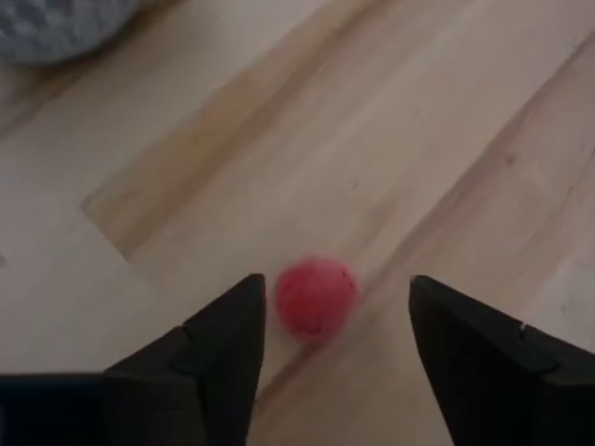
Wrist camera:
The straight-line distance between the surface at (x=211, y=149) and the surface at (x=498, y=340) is 11.7 cm.
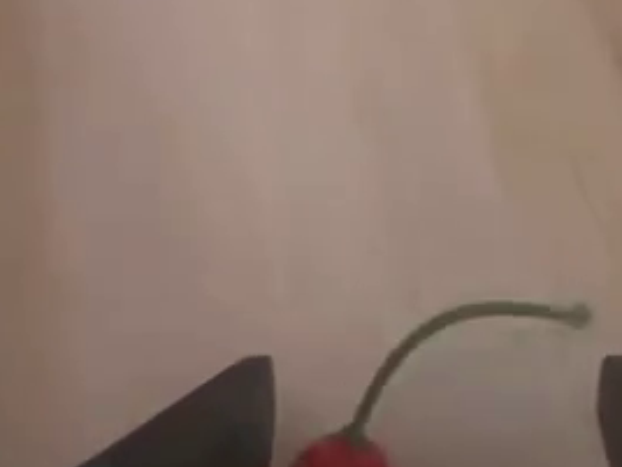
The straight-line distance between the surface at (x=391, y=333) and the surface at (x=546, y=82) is 5.4 cm.
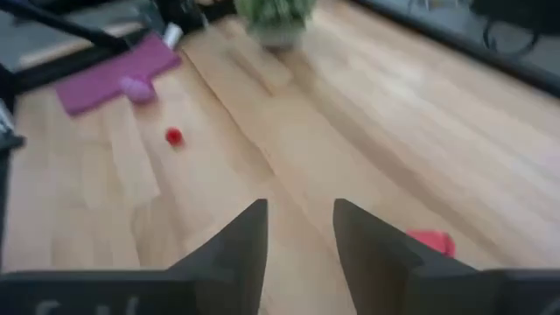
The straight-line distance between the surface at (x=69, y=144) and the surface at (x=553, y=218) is 65.0 cm.
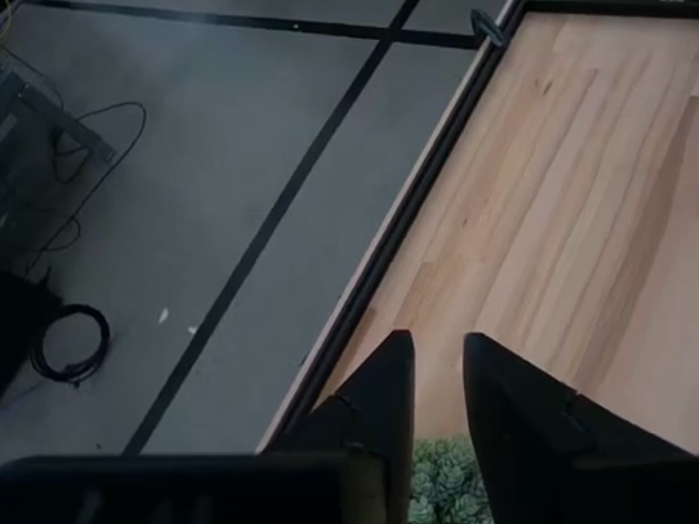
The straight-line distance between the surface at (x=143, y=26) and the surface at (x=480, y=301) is 331.5 cm.
